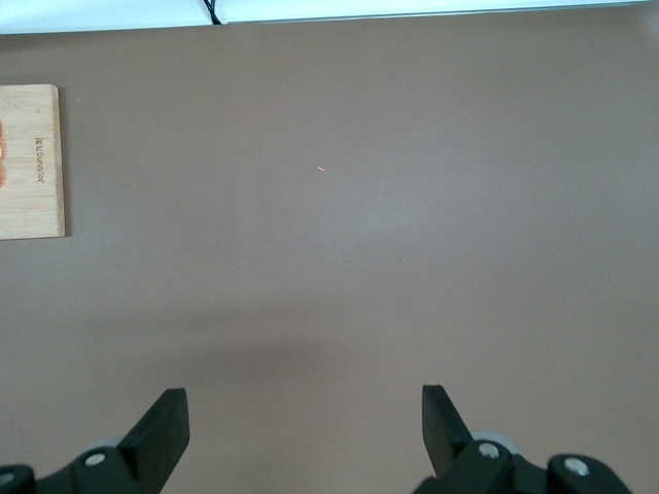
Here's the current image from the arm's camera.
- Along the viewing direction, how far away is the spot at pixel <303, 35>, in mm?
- Roughly 638 millimeters from the viewpoint.
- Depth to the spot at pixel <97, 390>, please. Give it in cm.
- The camera is 63.3 centimeters from the spot at pixel <97, 390>.
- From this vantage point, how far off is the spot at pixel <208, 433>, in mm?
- I'd estimate 632 millimeters.
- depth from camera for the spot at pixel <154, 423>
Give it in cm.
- Looks like 12.4 centimeters.
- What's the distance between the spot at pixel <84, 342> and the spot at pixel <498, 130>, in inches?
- Around 29.4 inches, point to point.
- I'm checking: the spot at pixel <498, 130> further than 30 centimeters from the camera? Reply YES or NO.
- YES
